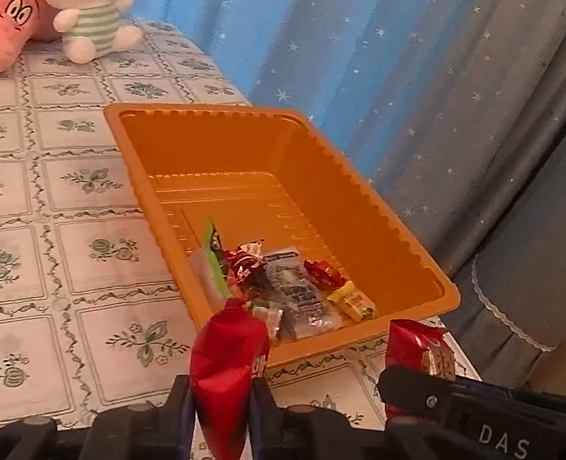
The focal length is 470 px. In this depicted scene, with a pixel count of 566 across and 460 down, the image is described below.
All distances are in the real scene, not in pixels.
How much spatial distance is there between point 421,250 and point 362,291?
0.222ft

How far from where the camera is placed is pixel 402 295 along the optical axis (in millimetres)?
392

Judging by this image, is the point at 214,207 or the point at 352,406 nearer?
the point at 352,406

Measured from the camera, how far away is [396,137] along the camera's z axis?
1.219 meters

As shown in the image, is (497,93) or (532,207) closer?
(497,93)

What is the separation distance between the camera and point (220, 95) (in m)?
0.614

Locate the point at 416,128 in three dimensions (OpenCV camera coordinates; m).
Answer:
(0.352, -0.266, 1.194)

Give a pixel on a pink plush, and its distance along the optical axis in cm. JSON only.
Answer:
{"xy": [4, 20], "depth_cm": 48.1}

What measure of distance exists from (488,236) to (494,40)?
23.11 inches

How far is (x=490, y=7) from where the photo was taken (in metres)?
0.977

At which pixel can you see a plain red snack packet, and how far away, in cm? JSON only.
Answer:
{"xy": [227, 373], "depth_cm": 13.1}

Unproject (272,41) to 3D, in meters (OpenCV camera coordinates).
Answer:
(-0.014, -0.396, 0.948)

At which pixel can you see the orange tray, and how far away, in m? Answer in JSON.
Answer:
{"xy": [389, 226], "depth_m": 0.410}

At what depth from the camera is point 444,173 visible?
1.215 m

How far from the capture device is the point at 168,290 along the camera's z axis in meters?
0.349

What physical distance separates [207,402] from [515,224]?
4.251 feet

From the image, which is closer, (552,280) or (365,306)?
(365,306)

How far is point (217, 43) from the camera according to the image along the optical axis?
917 millimetres

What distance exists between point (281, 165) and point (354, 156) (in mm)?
781

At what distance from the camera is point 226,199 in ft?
1.501
